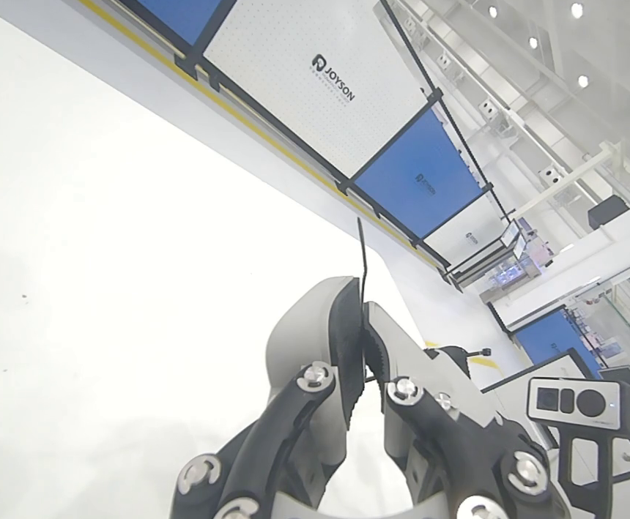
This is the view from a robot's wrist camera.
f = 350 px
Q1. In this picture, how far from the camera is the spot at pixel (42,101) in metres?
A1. About 0.35 m

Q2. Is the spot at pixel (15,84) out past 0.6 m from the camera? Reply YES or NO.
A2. NO

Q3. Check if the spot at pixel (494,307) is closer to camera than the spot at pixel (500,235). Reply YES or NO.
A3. NO

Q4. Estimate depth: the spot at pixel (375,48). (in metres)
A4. About 2.03 m

